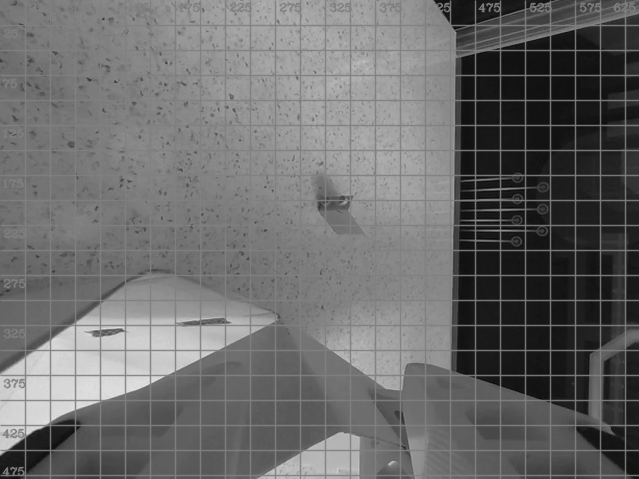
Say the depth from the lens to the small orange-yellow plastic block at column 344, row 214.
Around 33.3 centimeters.

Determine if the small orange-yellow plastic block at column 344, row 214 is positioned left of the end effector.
No.

